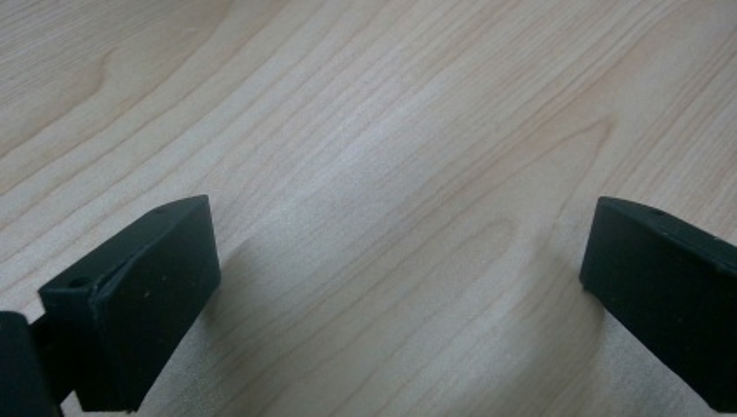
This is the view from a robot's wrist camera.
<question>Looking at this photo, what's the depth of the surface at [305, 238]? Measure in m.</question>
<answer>0.132</answer>
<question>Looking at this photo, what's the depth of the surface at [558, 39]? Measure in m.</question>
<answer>0.165</answer>
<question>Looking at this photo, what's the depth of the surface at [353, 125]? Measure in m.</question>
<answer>0.148</answer>
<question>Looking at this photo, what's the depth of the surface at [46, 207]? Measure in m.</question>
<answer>0.135</answer>
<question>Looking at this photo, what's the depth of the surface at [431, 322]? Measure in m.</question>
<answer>0.113</answer>
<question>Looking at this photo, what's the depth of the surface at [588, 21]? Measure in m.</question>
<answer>0.169</answer>
